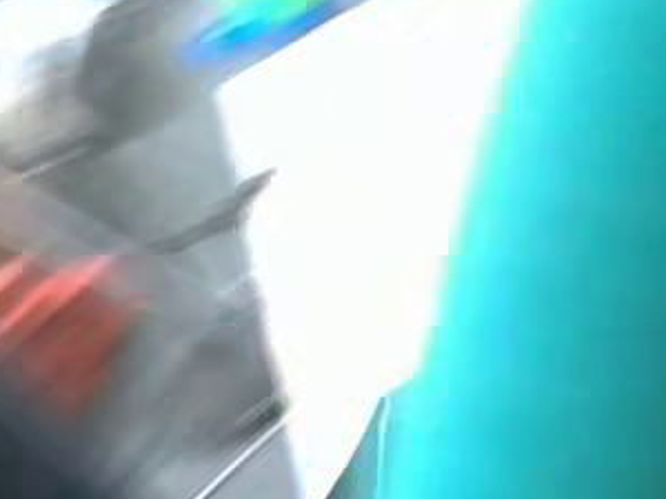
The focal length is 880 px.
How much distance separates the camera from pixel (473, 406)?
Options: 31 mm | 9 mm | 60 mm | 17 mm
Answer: 60 mm
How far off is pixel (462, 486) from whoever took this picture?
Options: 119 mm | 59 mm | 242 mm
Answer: 59 mm
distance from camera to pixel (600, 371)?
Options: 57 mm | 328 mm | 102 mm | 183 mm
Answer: 57 mm
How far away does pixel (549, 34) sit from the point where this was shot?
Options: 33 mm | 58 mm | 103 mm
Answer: 58 mm
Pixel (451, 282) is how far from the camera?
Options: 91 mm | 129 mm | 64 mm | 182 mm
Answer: 64 mm
